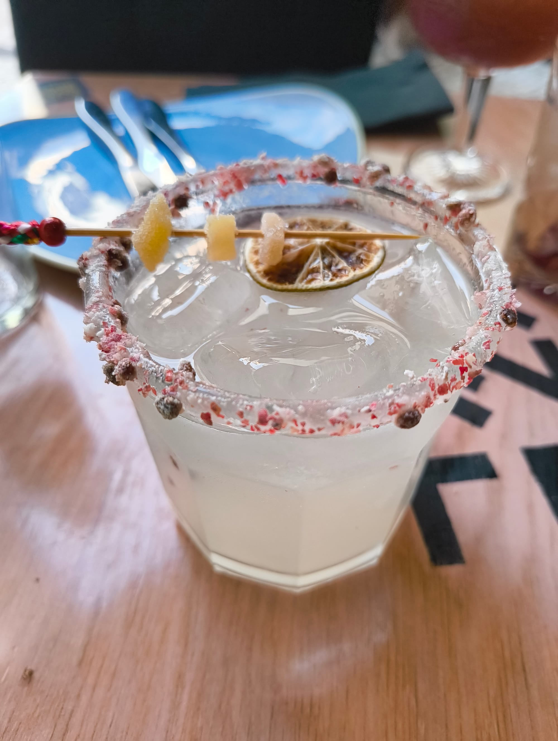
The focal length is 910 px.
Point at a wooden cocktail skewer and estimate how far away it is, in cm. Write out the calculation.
Position in the image: (253, 233)
Edge pixels: (66, 230), (418, 236)
Size in pixels = √((418 − 66)² + (236 − 230)²) = 352 px
Physical size ≈ 8.7 cm
Distance from the camera = focal length × physical size ÷ size in pixels = 910 × 8.7 ÷ 352 = 22.5 cm
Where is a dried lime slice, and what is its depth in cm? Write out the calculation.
Position in the image: (315, 258)
Edge pixels: (246, 267), (384, 250)
Size in pixels = √((384 − 246)² + (267 − 250)²) = 139 px
Physical size ≈ 3.6 cm
Distance from the camera = focal length × physical size ÷ size in pixels = 910 × 3.6 ÷ 139 = 23.6 cm
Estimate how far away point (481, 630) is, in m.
0.225
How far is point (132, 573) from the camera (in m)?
0.235
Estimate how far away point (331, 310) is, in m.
0.235
